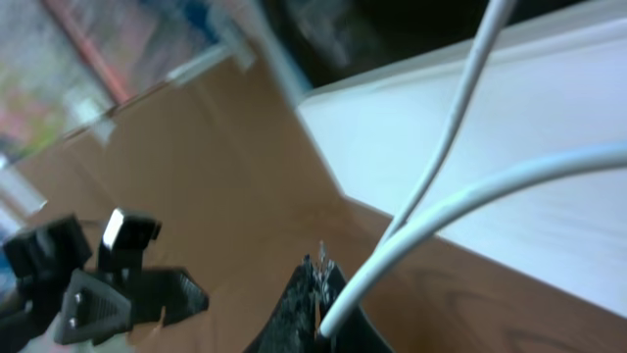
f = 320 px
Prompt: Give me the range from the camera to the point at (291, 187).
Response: 1065 millimetres

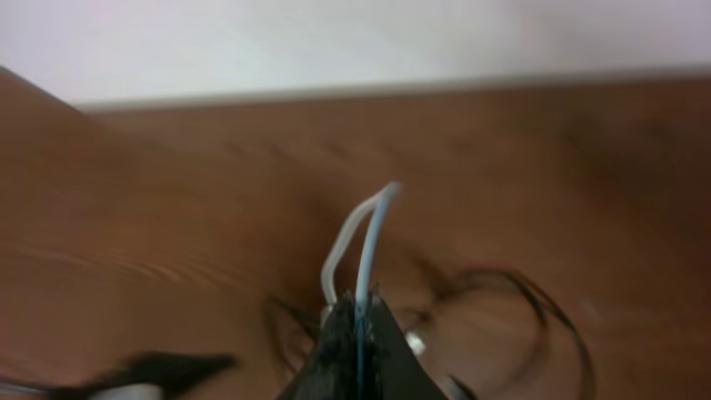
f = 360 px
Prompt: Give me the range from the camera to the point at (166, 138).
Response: 731 millimetres

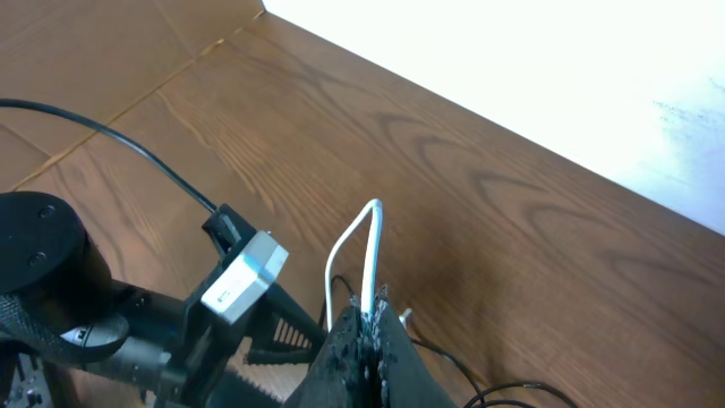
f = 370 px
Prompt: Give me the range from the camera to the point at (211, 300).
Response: 220 millimetres

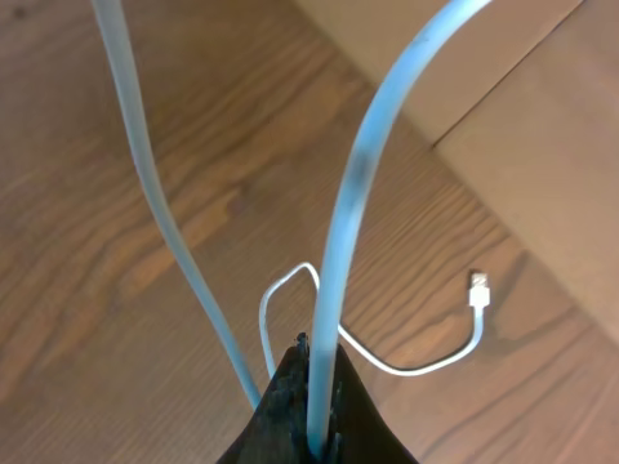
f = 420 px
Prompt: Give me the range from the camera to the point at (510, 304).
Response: 351 millimetres

